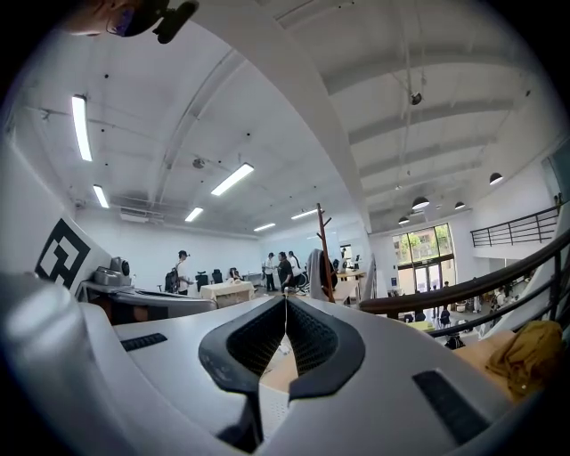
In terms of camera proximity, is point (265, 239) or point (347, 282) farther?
point (265, 239)

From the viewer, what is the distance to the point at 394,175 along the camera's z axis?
3.665m

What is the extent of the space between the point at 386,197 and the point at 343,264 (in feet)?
12.712

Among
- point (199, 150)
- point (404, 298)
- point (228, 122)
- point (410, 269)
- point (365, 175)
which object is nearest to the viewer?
point (404, 298)

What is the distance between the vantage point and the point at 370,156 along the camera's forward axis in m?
3.045

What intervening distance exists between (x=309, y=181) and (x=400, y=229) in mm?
5221

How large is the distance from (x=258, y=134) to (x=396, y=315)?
3.067 m

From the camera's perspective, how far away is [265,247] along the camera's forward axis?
20.796 feet

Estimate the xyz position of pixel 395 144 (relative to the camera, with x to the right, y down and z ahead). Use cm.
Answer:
(278.8, -215.2, 254.6)

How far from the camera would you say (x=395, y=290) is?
5520mm

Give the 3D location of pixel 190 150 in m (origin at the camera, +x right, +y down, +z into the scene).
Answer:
(-2.023, -1.636, 2.239)

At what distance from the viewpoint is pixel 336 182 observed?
4.253m

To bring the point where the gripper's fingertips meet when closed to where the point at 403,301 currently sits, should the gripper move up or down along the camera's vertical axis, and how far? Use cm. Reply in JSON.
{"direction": "down", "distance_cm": 30.5}

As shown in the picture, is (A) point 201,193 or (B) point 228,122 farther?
(A) point 201,193

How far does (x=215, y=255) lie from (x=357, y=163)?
6.136m

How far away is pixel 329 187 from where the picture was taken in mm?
4587

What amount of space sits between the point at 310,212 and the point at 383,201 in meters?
3.673

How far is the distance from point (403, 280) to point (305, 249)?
5.328 meters

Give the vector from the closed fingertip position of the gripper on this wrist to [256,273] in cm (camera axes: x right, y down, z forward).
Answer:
(-142.3, 211.7, 612.1)

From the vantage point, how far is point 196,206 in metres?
4.459

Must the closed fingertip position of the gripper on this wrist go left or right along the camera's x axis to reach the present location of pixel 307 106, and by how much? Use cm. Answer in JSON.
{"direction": "right", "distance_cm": 13.3}

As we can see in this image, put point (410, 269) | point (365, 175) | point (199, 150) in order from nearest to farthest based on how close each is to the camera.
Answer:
point (199, 150) → point (365, 175) → point (410, 269)

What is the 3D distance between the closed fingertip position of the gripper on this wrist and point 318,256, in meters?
0.938

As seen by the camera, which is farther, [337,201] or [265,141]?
[337,201]

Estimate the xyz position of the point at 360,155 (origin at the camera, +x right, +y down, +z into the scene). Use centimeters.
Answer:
(192.8, -192.8, 302.3)

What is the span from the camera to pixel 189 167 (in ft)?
8.808

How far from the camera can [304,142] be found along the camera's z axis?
2591 millimetres
